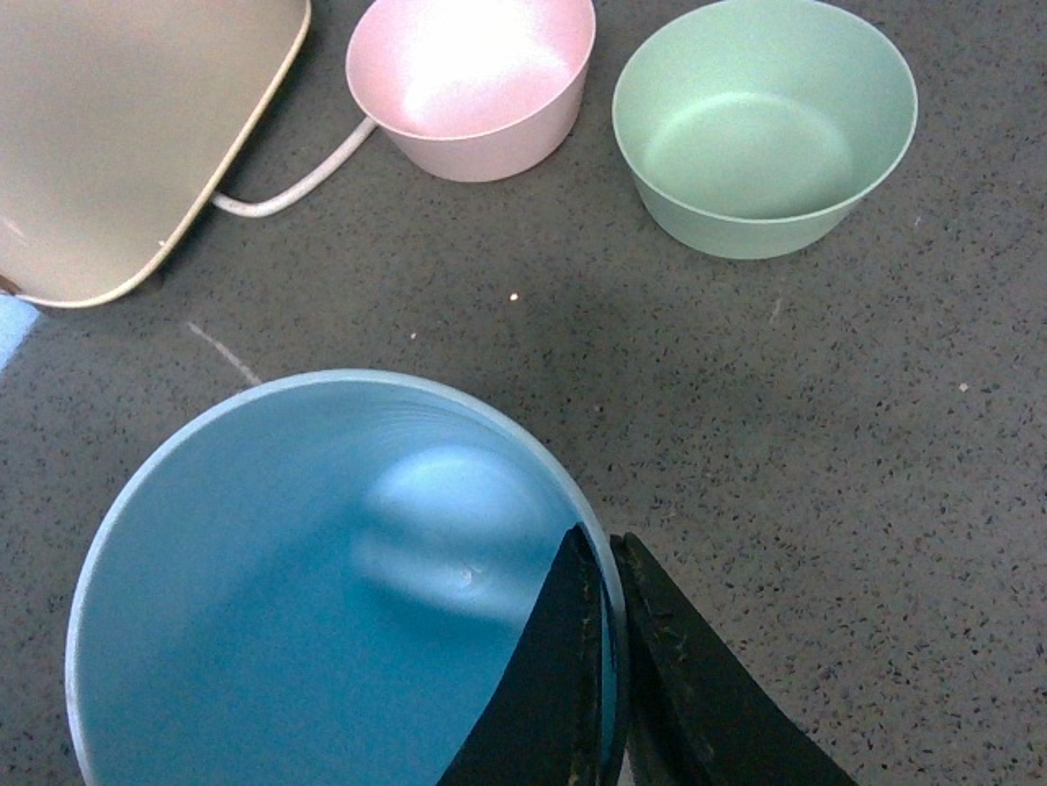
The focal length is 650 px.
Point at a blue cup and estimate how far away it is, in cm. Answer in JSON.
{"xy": [314, 573], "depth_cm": 14.4}
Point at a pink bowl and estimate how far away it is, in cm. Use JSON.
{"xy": [470, 82], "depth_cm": 34.1}
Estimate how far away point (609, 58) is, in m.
0.34
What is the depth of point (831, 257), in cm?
27.9
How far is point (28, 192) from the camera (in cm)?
26.2
